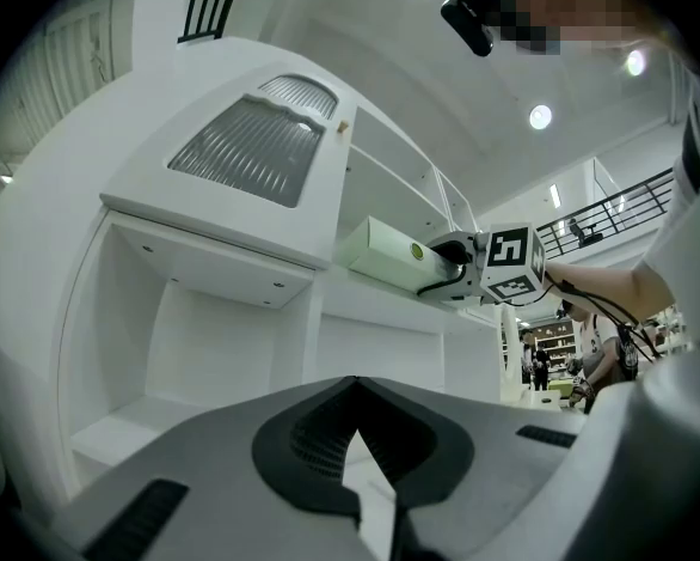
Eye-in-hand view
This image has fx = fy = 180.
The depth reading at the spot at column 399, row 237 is 24.9 cm.
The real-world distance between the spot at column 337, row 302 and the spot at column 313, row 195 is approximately 20.0 cm.
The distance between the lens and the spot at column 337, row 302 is 35.4 cm.
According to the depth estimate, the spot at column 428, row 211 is 51.0 cm from the camera.
